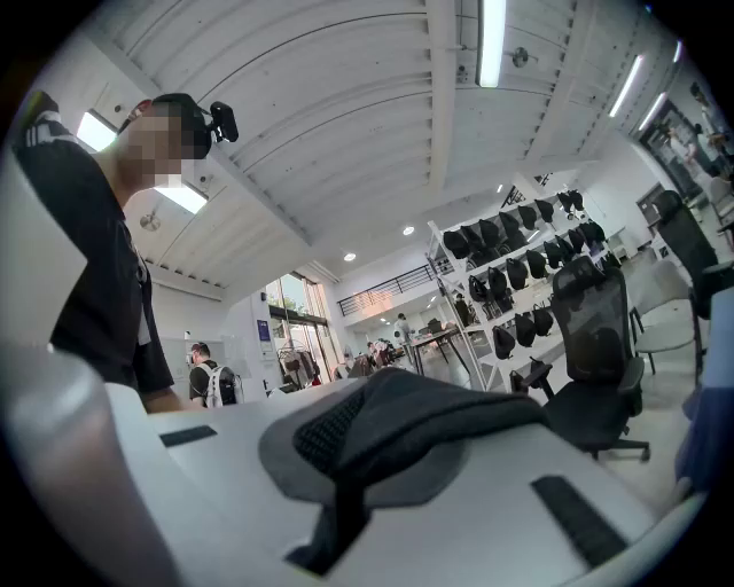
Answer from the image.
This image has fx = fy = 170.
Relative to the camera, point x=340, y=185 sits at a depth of 1.79 meters.
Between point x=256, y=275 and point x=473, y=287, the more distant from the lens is point x=256, y=275.
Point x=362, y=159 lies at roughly 1.58 meters from the camera.
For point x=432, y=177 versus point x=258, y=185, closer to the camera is point x=258, y=185.
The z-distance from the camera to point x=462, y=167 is 1.98 meters.
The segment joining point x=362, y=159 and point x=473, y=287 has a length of 1.67 meters.
